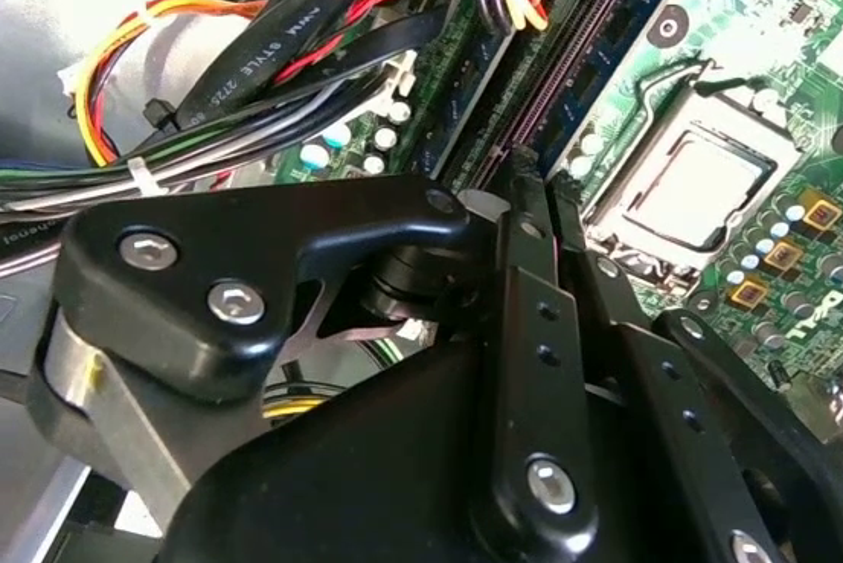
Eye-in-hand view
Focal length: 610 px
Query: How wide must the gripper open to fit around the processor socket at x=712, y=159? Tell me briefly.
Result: Just about 0.055 metres.
